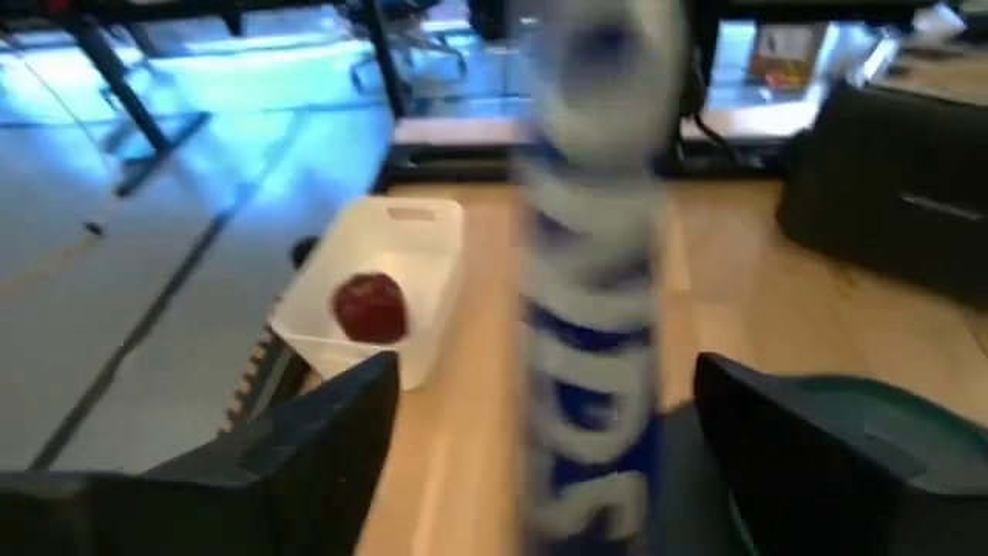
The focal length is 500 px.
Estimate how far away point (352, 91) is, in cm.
283.9
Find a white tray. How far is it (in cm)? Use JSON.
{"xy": [425, 232], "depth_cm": 57.3}
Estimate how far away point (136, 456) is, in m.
1.433
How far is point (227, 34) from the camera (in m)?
3.218
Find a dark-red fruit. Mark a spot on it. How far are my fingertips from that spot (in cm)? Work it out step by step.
Where the fingertips would meet: at (545, 370), depth ~ 11.0 cm
Dark-red fruit: at (371, 306), depth ~ 45.2 cm
Ahead = object depth - fingertip depth = 45.2 - 11.0 = 34.2 cm
Right of the fingertips ~ -12.5 cm
Down from the fingertips ~ 0.2 cm
Straight-line distance = sqrt(ahead**2 + right**2 + down**2) = sqrt(34.2**2 + (-12.5)**2 + 0.2**2) = 36.4 cm
